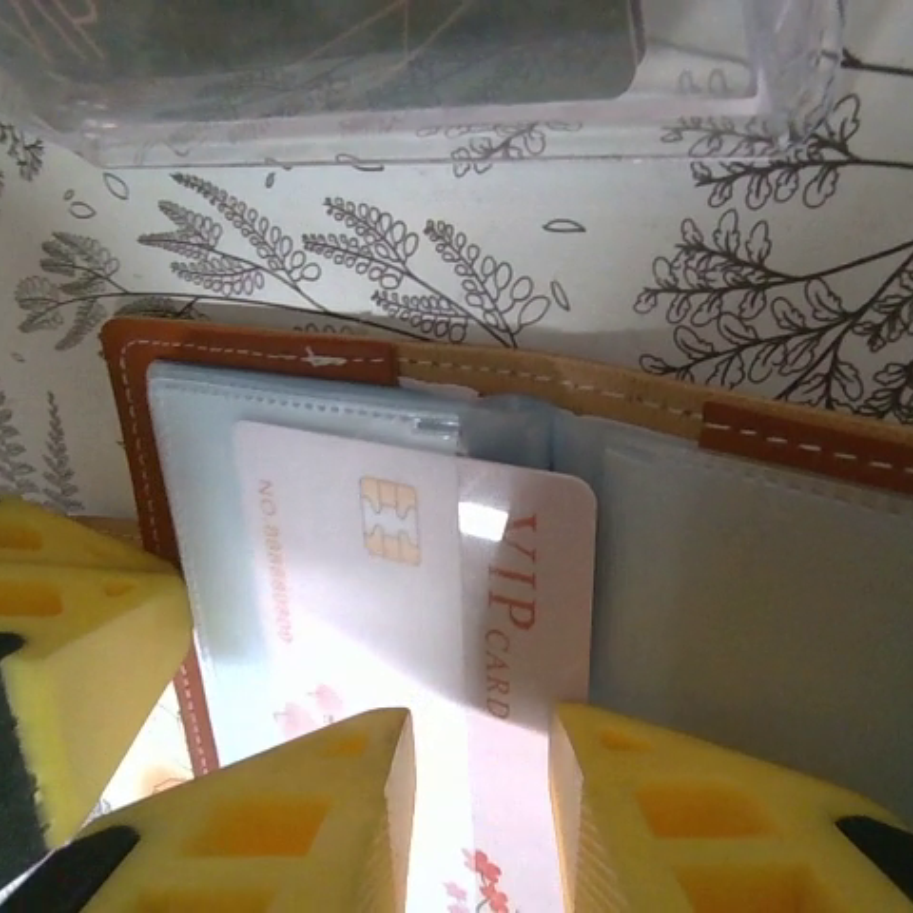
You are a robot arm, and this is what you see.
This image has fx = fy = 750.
In the horizontal range covered by the thin credit card located at 427,579 and the wallet, is the wallet at the left or right end? Answer: right
To tow the thin credit card located at 427,579 over to the wallet, which way should the robot drag it, right or left? Answer: right
